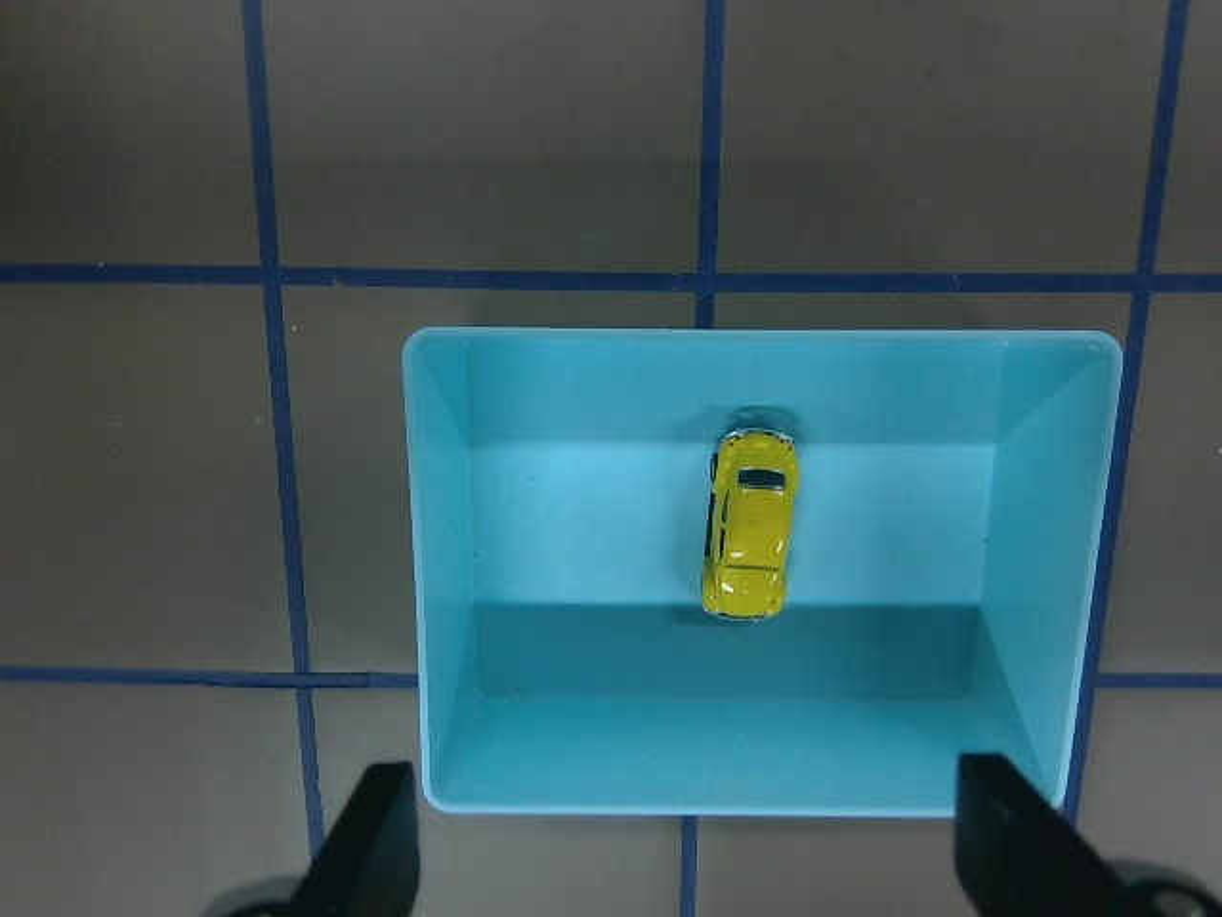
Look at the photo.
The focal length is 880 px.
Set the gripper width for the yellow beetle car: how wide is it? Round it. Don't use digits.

Five centimetres

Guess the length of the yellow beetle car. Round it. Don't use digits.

Eleven centimetres

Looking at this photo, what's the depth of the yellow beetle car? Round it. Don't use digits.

Forty-eight centimetres

